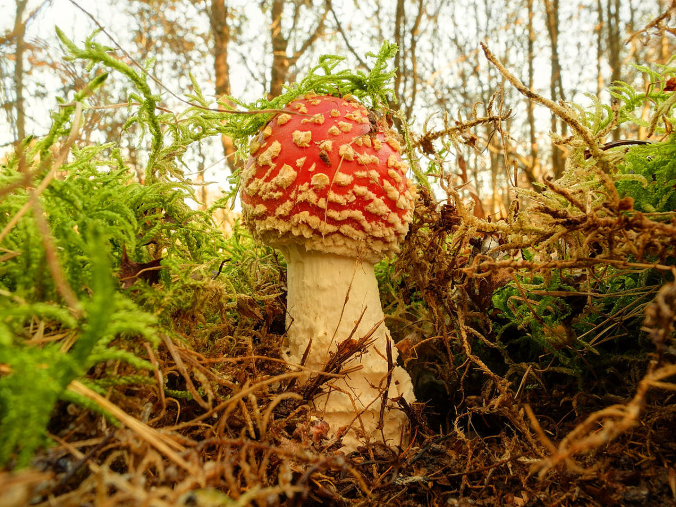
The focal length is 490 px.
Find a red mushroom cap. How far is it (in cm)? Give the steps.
Location: (328, 179)
Edges: (252, 145), (410, 219)
Size in pixels = sqrt((410 - 252)**2 + (219 - 145)**2) = 174 px
Physical size ~ 4.9 cm
Depth = focal length * physical size / size in pixels = 490 * 4.9 / 174 = 13.8 cm
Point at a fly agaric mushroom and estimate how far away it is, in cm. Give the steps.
Location: (333, 244)
Edges: (311, 93), (363, 439)
Size in pixels = sqrt((363 - 311)**2 + (439 - 93)**2) = 350 px
Physical size ~ 9.9 cm
Depth = focal length * physical size / size in pixels = 490 * 9.9 / 350 = 13.9 cm
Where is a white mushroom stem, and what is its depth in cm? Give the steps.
Location: (331, 330)
Edges: (303, 247), (388, 443)
Size in pixels = sqrt((388 - 303)**2 + (443 - 247)**2) = 214 px
Physical size ~ 6.3 cm
Depth = focal length * physical size / size in pixels = 490 * 6.3 / 214 = 14.4 cm
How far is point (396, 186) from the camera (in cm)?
13.9
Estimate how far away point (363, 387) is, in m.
0.141
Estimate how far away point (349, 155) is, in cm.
13.2
